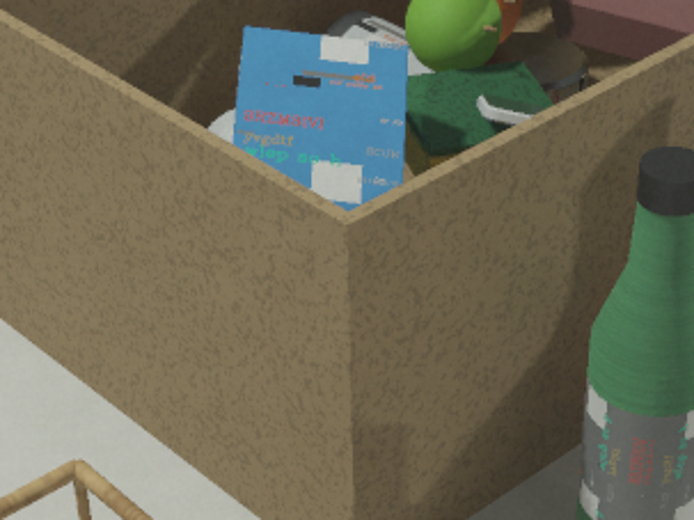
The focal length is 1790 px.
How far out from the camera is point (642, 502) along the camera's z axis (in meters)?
0.85

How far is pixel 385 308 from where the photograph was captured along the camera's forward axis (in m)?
0.81

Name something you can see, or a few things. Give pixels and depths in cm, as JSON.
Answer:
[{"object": "bottle", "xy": [651, 390], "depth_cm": 81.1}]

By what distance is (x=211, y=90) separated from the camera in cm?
123.3

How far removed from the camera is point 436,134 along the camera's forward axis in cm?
108.0

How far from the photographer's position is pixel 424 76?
3.658 feet

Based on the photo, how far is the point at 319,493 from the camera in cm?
87.6

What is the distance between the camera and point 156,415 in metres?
0.98
